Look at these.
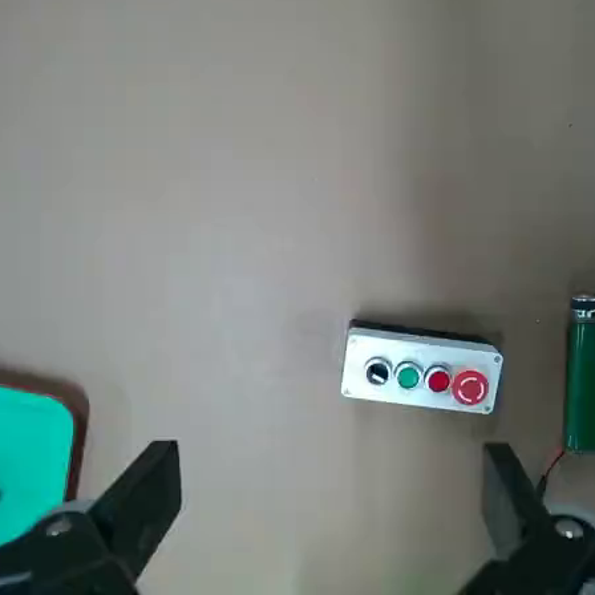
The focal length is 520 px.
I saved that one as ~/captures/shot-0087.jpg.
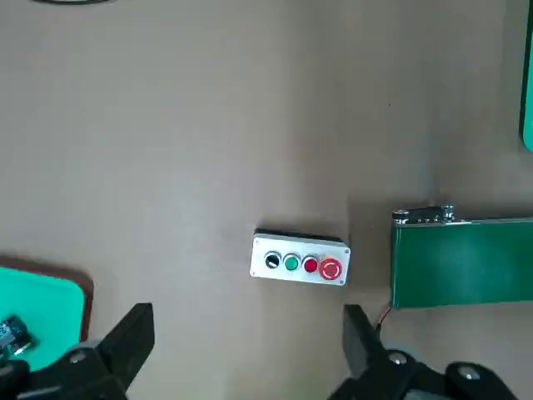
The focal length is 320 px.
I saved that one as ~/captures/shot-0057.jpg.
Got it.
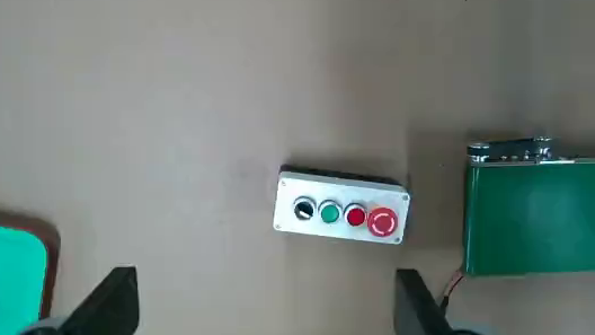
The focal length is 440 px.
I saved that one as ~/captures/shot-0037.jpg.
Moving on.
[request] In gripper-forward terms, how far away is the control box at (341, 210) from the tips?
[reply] ~39.1 cm
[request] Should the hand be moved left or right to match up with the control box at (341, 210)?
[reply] right
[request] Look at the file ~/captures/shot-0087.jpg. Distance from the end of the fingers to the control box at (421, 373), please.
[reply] ~40.8 cm
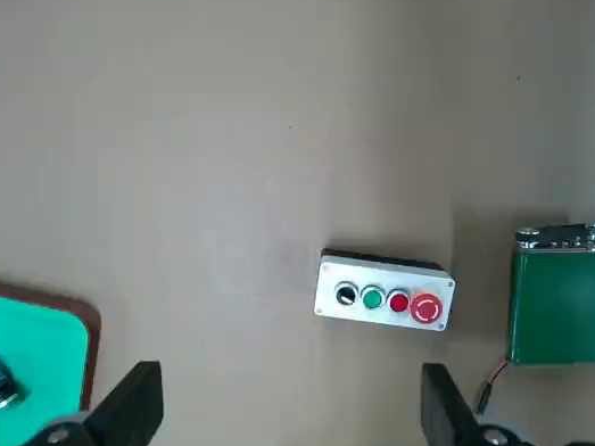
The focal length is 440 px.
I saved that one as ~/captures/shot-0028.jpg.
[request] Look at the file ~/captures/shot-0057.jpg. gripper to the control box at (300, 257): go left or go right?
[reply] right
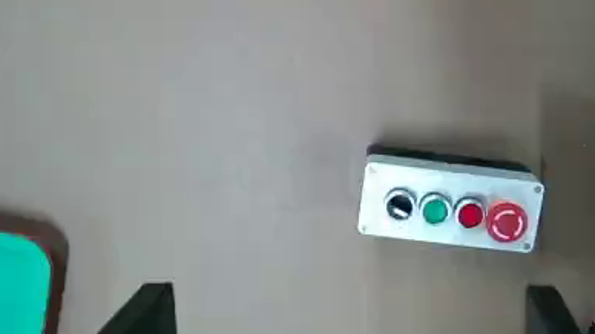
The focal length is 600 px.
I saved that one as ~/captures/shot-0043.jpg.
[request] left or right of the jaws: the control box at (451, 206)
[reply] right
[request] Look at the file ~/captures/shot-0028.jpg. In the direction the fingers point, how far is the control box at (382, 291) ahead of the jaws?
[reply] ~38.9 cm
